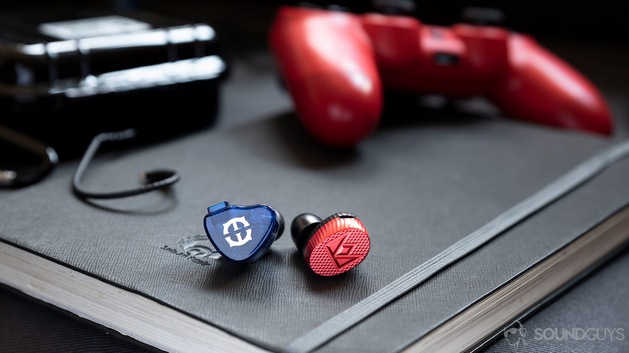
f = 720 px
Please tell me the depth of the blue in-ear monitor at pixel <242, 230> as seen from the camera.
Options: 36.9cm | 66.2cm | 20.5cm
20.5cm
The black cable is how far from the camera?
Options: 12.4cm | 5.9cm | 26.1cm
26.1cm
How far is the blue in-ear monitor at pixel <242, 230> from the red in-ear monitor at pixel <331, 241>?
Options: 5.4cm | 2.6cm
2.6cm
What's the distance from my viewpoint to the red in-ear monitor at pixel <331, 241>?
Options: 20.0cm | 180.7cm | 86.7cm | 41.6cm
20.0cm
Identify whichever of the spot at <121, 297> and the red game controller lies farther from the camera.
Options: the spot at <121, 297> | the red game controller
the red game controller
